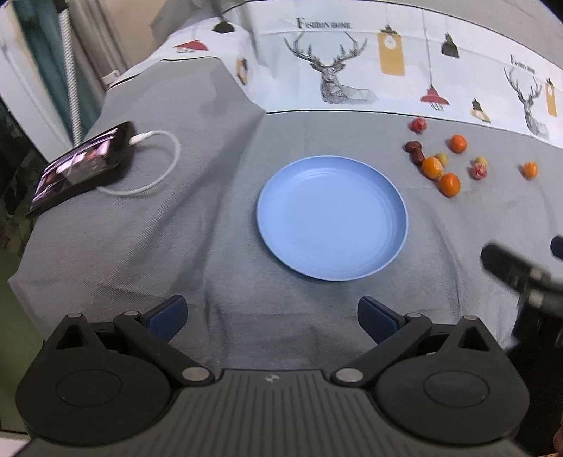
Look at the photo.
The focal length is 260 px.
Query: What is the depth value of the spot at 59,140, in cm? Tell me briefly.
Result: The depth of the spot at 59,140 is 68 cm.
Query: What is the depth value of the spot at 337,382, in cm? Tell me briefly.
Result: The depth of the spot at 337,382 is 6 cm.
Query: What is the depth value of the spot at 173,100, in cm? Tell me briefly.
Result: The depth of the spot at 173,100 is 29 cm.
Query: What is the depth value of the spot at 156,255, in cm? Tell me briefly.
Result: The depth of the spot at 156,255 is 21 cm.
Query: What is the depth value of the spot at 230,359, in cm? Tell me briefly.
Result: The depth of the spot at 230,359 is 27 cm.
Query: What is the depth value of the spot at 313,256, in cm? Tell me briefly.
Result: The depth of the spot at 313,256 is 32 cm.
